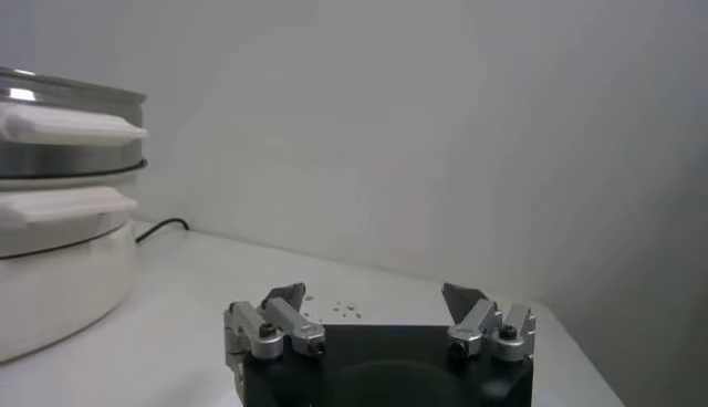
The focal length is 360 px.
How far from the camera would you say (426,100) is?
21.67 inches

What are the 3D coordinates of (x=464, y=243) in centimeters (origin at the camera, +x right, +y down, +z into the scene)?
(17.0, 6.2, 57.9)

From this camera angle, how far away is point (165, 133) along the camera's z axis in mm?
638

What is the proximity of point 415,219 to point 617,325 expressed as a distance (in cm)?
35.5

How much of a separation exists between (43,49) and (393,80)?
2.113 ft

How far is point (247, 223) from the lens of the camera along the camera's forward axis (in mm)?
639

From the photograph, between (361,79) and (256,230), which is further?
(256,230)

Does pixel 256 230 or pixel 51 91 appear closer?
pixel 51 91

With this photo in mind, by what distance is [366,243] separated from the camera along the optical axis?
607 mm

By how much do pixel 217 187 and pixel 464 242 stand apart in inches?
16.99

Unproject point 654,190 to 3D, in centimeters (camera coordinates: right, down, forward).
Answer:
(42.8, -2.1, 51.8)

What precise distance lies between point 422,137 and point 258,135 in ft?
0.89

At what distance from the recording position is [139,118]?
14.11 inches

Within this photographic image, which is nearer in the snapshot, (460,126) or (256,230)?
(460,126)

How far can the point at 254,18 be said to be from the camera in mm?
578

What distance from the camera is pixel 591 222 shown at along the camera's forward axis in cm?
54.1

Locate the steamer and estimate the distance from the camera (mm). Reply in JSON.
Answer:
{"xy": [56, 143], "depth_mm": 250}

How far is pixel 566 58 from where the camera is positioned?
0.51m
